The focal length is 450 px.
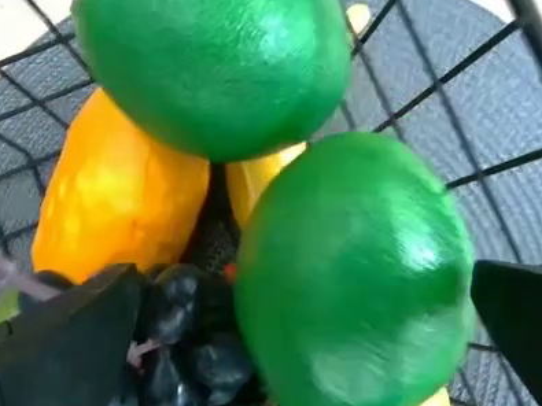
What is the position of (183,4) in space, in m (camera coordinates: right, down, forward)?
(-0.021, -0.048, 0.106)

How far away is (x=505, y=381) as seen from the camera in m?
0.202

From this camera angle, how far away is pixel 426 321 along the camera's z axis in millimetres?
111

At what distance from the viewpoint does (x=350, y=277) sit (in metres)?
0.109

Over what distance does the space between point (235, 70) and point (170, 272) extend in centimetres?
6.0

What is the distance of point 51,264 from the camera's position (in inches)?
5.90

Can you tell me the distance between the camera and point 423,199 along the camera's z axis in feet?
0.365

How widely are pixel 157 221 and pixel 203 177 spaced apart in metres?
0.025

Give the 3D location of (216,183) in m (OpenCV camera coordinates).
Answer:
(-0.026, -0.009, 0.209)

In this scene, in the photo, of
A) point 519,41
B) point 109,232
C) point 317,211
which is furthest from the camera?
point 519,41

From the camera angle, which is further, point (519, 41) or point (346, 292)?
point (519, 41)

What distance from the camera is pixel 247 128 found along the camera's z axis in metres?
0.122

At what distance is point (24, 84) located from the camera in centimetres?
21.6

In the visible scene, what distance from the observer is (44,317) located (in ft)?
0.244

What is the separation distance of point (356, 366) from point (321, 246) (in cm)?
3.2

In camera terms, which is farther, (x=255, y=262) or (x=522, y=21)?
(x=255, y=262)

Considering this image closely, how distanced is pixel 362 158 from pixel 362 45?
123 mm

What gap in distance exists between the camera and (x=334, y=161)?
0.117 meters

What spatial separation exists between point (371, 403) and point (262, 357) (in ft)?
0.099

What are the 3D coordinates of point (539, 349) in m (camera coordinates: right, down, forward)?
(0.051, 0.028, 0.085)

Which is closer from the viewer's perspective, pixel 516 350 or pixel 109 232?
pixel 516 350

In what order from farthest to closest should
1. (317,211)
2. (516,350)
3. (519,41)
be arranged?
(519,41)
(317,211)
(516,350)

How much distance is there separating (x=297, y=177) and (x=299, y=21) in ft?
0.134
